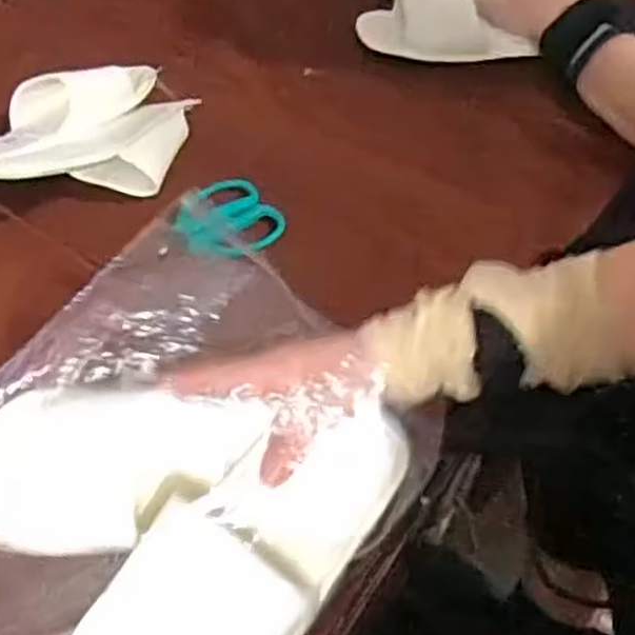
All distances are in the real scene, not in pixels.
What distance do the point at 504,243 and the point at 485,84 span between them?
0.637 ft

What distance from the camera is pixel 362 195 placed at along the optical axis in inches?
29.35

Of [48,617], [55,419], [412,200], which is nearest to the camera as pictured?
[48,617]

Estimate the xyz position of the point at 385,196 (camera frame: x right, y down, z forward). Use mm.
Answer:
(58, -107, 742)

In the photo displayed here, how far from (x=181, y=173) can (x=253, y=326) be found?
0.694 feet

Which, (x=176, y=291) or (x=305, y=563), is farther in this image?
(x=176, y=291)

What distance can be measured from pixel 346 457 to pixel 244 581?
0.098 m

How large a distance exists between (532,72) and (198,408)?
0.542 metres

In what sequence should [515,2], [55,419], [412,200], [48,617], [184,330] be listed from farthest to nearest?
[515,2], [412,200], [184,330], [55,419], [48,617]

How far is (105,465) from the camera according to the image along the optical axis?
0.494 metres

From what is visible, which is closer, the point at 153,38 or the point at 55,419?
the point at 55,419

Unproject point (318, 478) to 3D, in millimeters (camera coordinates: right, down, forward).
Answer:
(-1, 97, 491)

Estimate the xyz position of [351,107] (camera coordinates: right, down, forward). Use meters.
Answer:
(0.030, -0.202, 0.801)

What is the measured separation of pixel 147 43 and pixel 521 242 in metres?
0.454

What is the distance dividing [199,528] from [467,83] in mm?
573

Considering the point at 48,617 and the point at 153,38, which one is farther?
the point at 153,38

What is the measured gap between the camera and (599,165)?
2.483 ft

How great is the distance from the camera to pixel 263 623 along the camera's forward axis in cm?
43.8

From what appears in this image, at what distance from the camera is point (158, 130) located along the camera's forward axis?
27.86 inches

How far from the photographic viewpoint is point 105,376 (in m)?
0.545

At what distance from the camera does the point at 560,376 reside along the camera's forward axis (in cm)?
46.7

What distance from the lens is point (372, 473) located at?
49.5cm

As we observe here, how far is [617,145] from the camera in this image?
777 millimetres
